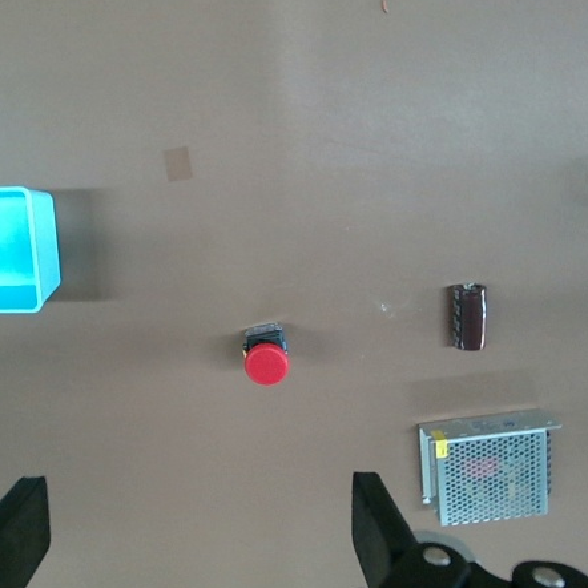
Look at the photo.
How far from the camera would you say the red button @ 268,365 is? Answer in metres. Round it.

~0.45m

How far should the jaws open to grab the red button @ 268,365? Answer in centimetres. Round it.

~4cm

